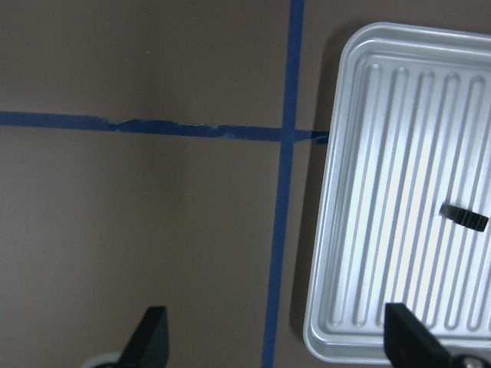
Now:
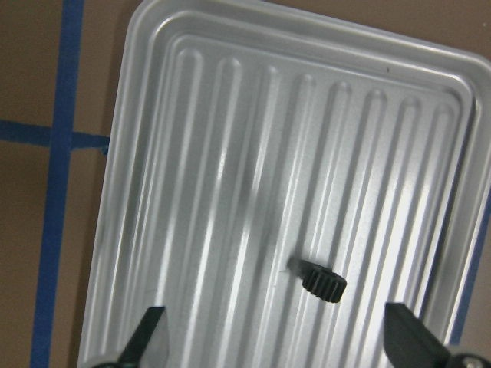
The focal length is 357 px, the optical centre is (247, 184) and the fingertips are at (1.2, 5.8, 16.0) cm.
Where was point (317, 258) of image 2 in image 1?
[461, 204]
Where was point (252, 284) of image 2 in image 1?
[416, 224]
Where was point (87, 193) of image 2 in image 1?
[304, 171]
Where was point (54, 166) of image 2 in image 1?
[283, 155]
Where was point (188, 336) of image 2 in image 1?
[374, 263]
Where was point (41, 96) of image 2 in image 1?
[274, 107]
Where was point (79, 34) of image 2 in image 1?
[298, 63]
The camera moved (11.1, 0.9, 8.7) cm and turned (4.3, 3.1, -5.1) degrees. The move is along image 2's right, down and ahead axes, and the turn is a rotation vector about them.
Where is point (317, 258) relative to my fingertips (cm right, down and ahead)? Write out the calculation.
Same point in image 1: (461, 204)
Lens distortion: small
With the camera's turn undone = (461, 204) rotated by (-4.3, -3.1, 5.1) degrees = (434, 248)
Parallax in x = 434 − 317 = 117 px
Pixels from centre = 434 − 247 = 187 px
Depth = (focal length × move right − pixels from centre × move ahead) ÷ parallax = (357 × 11.1 − 187 × 8.7) ÷ 117 = (3962.7 − 1626.9) ÷ 117 = 2335.8 ÷ 117 = 20.0 cm
Right of the camera = (x − centre x) × depth ÷ focal length = (317 − 247) × 20.0 ÷ 357 = 3.9 cm
Down from the camera = (y − centre y) × depth ÷ focal length = (258 − 184) × 20.0 ÷ 357 = 4.1 cm
From the fingertips = (right, down, depth) − fingertips = (3.9, 4.1, 20.0) − (1.2, 5.8, 16.0) = (2.7, -1.7, 4.0) cm
Would closing now pinch that exact spot? no
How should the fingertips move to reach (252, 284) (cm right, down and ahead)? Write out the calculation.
Same point in image 1: (416, 224)
Lens distortion: small
With the camera's turn undone = (416, 224) rotated by (-4.3, -3.1, 5.1) degrees = (390, 264)
Parallax in x = 390 − 252 = 138 px
Pixels from centre = 390 − 247 = 143 px
Depth = (focal length × move right − pixels from centre × move ahead) ÷ parallax = (357 × 11.1 − 143 × 8.7) ÷ 138 = (3962.7 − 1244.1) ÷ 138 = 2718.6 ÷ 138 = 19.7 cm
Right of the camera = (x − centre x) × depth ÷ focal length = (252 − 247) × 19.7 ÷ 357 = 0.3 cm
Down from the camera = (y − centre y) × depth ÷ focal length = (284 − 184) × 19.7 ÷ 357 = 5.5 cm
From the fingertips = (right, down, depth) − fingertips = (0.3, 5.5, 19.7) − (1.2, 5.8, 16.0) = (-0.9, -0.3, 3.7) cm
Would closing now pinch that exact spot? no
